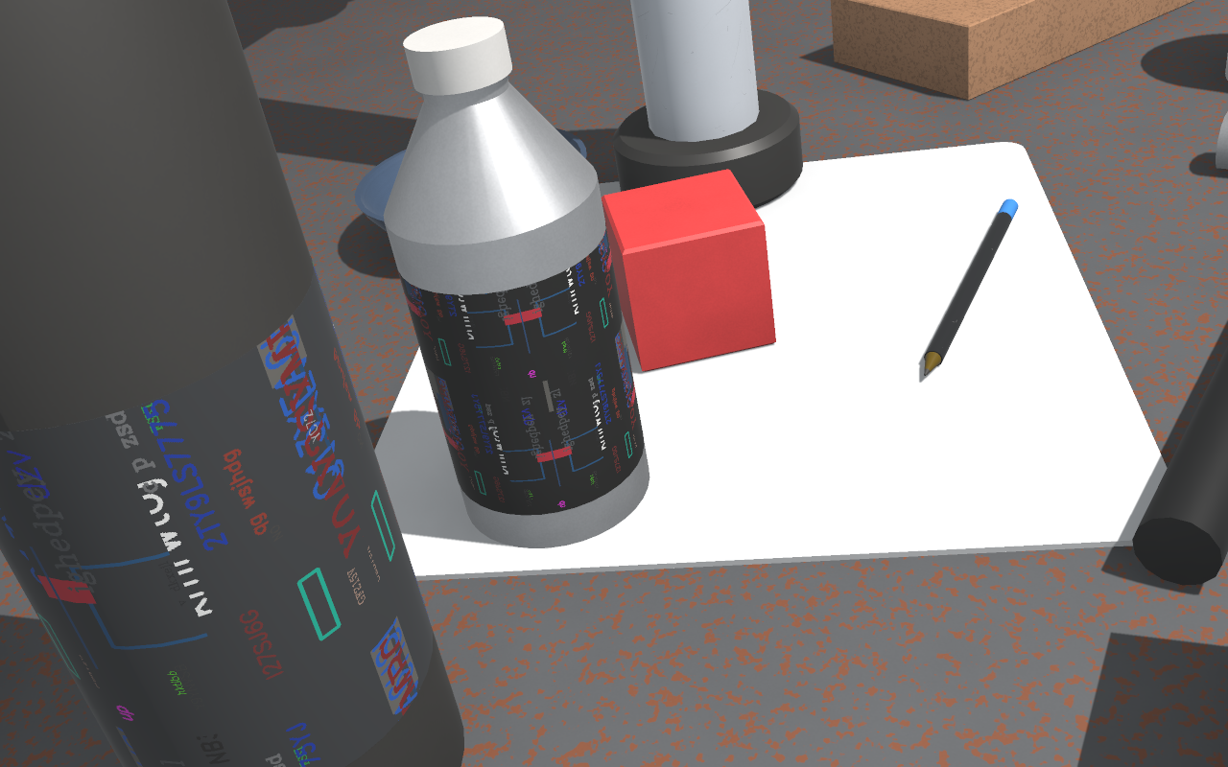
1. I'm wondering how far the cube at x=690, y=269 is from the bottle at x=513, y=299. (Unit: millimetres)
131 mm
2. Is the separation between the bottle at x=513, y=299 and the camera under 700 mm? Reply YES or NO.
YES
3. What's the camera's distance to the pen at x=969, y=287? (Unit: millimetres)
509 mm
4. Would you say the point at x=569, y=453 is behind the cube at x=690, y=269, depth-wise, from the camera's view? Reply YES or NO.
NO
